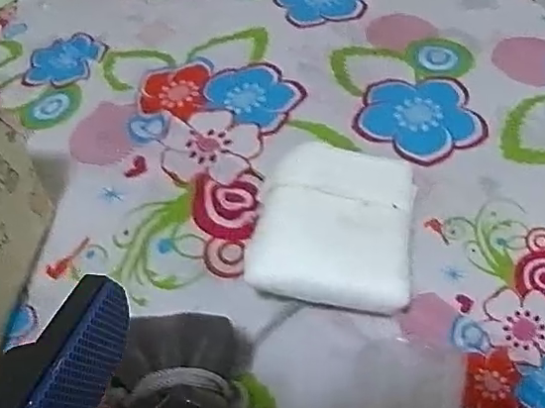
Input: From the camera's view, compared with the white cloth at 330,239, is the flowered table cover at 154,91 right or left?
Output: Left.
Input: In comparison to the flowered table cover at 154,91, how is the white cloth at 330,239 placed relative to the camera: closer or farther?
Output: Closer.
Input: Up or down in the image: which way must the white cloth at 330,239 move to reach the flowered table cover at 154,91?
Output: Up.
